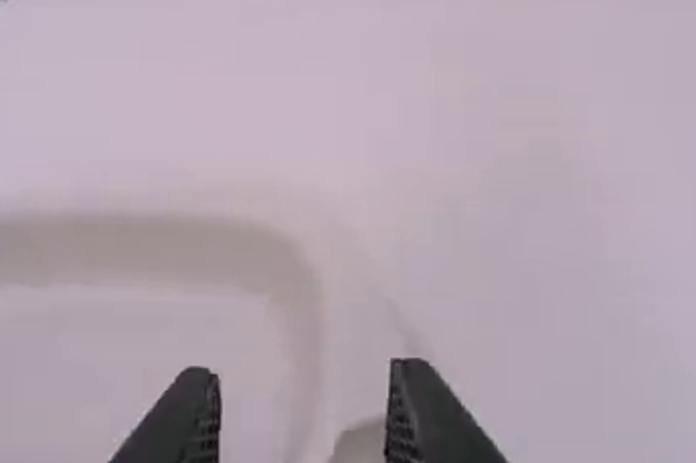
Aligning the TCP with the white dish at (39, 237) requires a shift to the left.
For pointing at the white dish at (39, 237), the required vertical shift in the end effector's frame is down.
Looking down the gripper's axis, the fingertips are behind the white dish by 8.4 inches.
